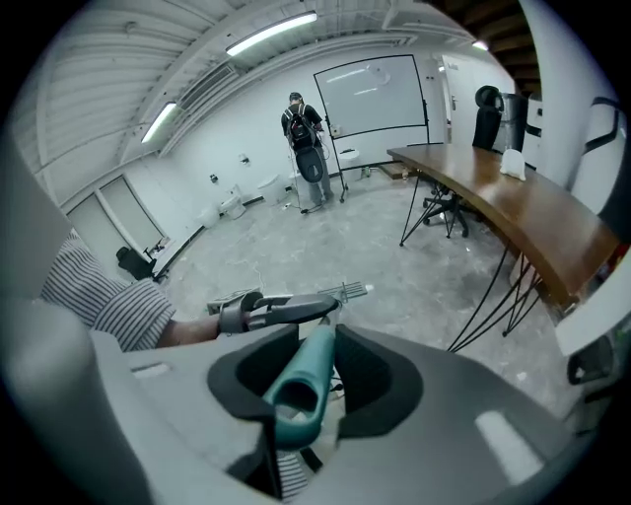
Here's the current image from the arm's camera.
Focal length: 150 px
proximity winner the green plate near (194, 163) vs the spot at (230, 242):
no green plate in view
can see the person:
yes
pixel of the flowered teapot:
flowered teapot not found
